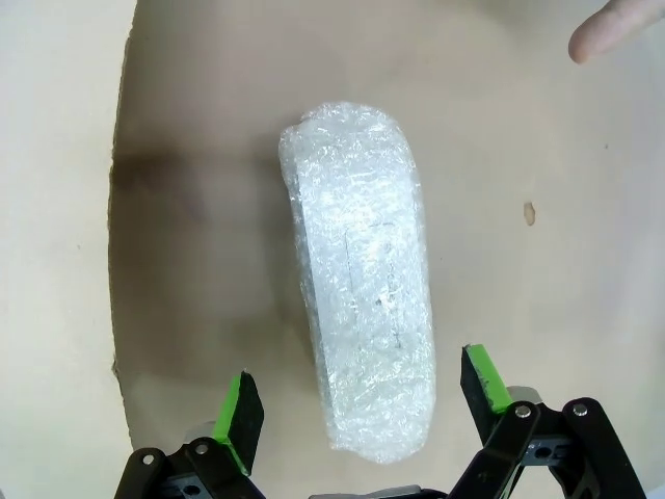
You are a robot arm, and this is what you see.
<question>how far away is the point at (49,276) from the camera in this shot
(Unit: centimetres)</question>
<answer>about 11.4 centimetres</answer>
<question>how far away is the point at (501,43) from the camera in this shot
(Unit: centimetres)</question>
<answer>about 21.4 centimetres</answer>
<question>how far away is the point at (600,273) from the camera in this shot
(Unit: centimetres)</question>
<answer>about 24.9 centimetres</answer>
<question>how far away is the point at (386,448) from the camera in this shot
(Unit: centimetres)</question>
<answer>about 17.0 centimetres</answer>
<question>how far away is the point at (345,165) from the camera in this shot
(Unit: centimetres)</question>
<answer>about 14.6 centimetres</answer>
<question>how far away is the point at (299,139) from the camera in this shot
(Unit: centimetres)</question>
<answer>about 14.9 centimetres</answer>
